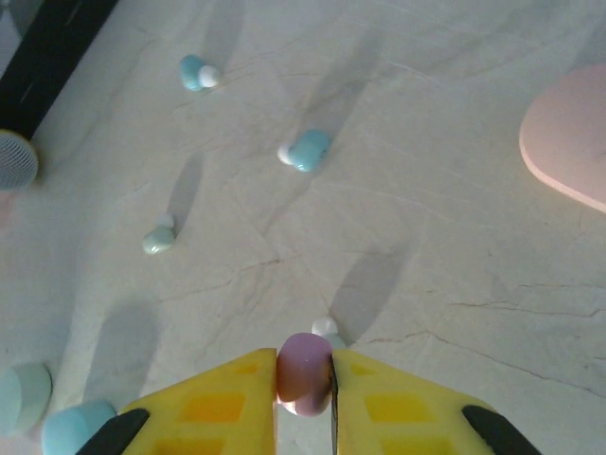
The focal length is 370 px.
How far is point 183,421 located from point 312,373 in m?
0.032

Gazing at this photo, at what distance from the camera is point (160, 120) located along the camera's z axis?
0.253 m

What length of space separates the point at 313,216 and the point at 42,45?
253 millimetres

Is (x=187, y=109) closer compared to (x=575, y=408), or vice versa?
(x=575, y=408)

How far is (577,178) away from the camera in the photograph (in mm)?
118

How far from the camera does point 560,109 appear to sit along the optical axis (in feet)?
0.396

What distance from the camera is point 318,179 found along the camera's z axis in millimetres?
192

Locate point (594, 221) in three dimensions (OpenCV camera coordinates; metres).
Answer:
(0.109, -0.003, 0.136)

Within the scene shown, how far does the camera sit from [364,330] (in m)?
0.177

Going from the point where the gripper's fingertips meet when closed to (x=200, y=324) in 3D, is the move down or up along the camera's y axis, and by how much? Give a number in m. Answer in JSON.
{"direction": "down", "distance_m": 0.024}

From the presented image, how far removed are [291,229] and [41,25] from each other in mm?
242

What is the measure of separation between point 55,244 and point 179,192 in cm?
15.1

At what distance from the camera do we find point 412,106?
0.170 meters

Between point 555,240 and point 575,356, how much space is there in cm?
4.3

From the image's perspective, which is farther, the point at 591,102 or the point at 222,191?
the point at 222,191

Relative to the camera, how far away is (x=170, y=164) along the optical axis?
24.6 cm

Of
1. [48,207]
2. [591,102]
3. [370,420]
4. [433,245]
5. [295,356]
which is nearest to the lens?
[370,420]

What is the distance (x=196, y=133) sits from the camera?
0.236m

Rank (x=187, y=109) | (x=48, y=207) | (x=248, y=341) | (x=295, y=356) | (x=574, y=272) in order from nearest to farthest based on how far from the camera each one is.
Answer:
(x=295, y=356) < (x=574, y=272) < (x=248, y=341) < (x=187, y=109) < (x=48, y=207)

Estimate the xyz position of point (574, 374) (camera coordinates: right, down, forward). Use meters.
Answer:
(0.102, 0.054, 0.136)

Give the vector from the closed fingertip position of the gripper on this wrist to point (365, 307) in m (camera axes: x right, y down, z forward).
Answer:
(0.031, 0.002, 0.084)

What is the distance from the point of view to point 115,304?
0.269m

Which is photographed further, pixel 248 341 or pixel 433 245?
pixel 248 341

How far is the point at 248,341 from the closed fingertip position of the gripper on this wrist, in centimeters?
12.4

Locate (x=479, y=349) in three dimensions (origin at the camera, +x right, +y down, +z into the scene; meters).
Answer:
(0.075, 0.050, 0.152)

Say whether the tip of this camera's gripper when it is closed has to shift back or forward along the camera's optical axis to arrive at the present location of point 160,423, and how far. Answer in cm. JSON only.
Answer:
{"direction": "back", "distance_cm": 3.3}

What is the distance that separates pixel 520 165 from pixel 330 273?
95mm
